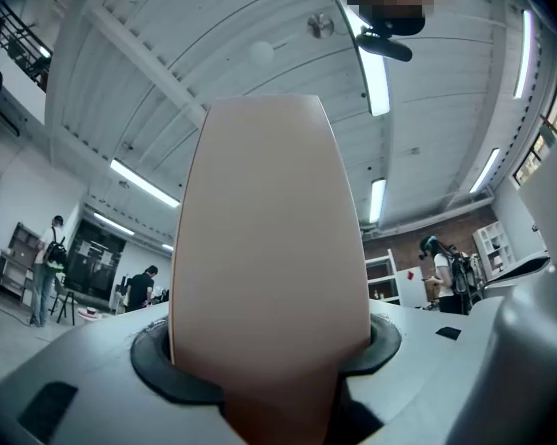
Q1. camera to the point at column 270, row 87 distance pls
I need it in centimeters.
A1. roughly 122 cm

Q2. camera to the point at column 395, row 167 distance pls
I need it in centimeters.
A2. roughly 193 cm

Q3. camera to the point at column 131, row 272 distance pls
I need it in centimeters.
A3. roughly 376 cm

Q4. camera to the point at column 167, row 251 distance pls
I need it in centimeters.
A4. roughly 473 cm

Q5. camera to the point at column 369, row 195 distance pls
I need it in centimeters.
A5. roughly 274 cm

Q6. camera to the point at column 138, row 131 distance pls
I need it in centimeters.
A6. roughly 134 cm

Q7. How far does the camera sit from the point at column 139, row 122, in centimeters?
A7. roughly 125 cm

